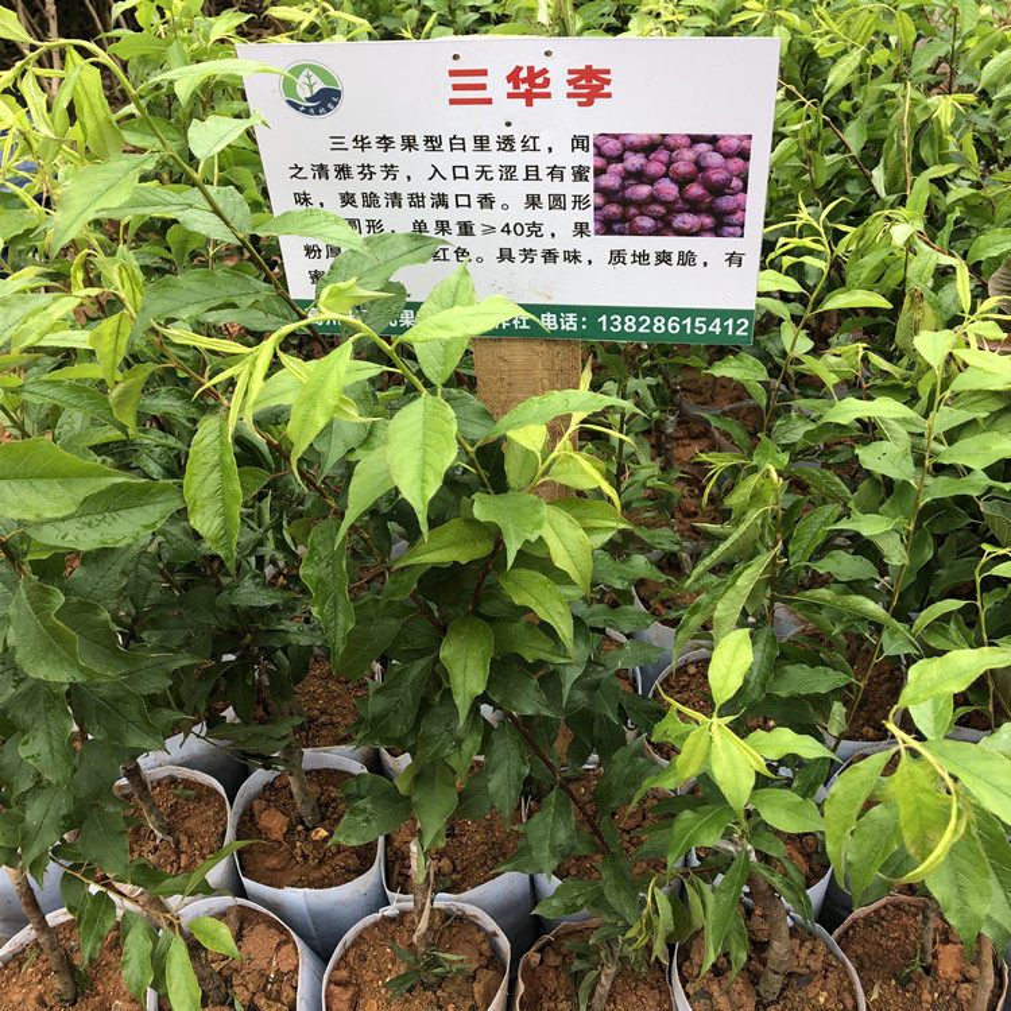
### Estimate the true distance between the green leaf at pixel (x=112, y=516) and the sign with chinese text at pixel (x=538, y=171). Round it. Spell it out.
Fifteen inches.

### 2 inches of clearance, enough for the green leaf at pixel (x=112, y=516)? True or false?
True.

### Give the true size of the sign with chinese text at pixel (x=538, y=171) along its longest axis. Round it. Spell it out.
Fourteen inches.

